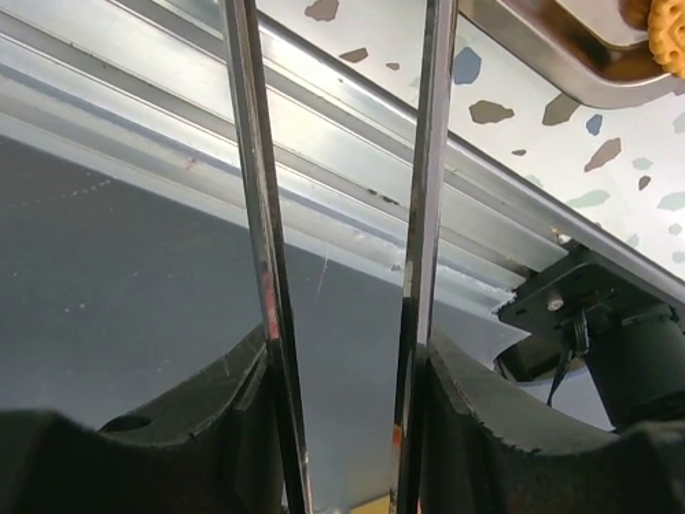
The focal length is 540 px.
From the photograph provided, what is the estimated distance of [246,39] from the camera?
84 millimetres

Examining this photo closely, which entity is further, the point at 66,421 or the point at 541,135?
the point at 541,135

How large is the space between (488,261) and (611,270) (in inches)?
3.07

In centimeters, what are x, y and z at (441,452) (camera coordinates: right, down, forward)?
(1.7, 3.4, 9.4)

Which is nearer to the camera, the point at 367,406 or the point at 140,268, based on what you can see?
the point at 140,268

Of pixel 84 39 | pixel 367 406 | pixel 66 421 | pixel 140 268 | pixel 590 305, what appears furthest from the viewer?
pixel 367 406

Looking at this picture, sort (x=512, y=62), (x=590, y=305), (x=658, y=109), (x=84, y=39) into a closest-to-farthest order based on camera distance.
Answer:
(x=84, y=39), (x=512, y=62), (x=658, y=109), (x=590, y=305)

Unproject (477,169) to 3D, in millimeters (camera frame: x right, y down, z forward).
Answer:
(60, -39, 241)

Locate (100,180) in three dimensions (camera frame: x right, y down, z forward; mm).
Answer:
(-96, -30, 216)

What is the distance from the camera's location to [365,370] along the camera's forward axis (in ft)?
1.242

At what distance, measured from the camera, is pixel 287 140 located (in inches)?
8.44

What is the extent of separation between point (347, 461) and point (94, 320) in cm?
32.9

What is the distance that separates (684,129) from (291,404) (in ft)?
0.729

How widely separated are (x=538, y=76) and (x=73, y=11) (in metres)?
0.163

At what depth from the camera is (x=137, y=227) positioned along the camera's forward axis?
0.239 metres

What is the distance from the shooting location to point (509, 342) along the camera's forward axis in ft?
1.219

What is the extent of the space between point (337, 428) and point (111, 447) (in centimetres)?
43.8

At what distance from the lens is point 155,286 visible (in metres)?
0.274

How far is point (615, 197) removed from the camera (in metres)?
0.268

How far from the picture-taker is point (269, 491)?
106mm

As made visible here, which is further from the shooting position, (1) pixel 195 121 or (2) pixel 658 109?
(2) pixel 658 109

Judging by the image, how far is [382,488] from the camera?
64.0 cm

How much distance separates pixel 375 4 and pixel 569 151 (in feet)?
0.381
